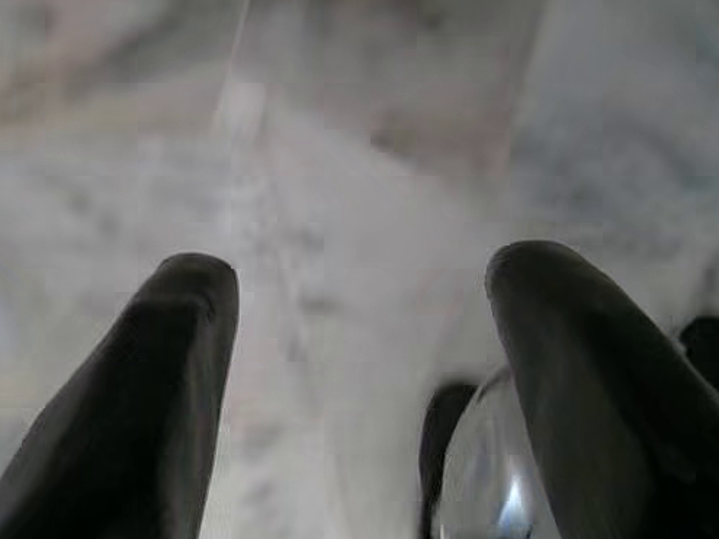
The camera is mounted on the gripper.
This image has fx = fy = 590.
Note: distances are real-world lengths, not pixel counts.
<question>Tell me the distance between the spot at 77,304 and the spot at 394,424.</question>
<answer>37.0 centimetres.</answer>
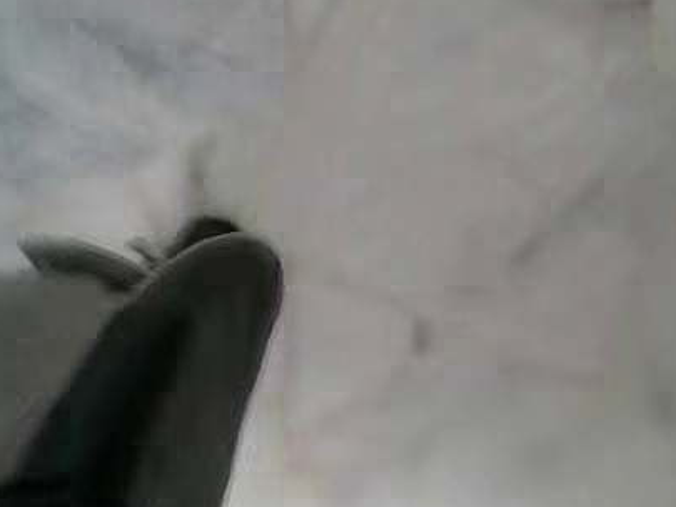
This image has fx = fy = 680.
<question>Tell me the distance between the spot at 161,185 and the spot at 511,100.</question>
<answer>32.9 centimetres.</answer>
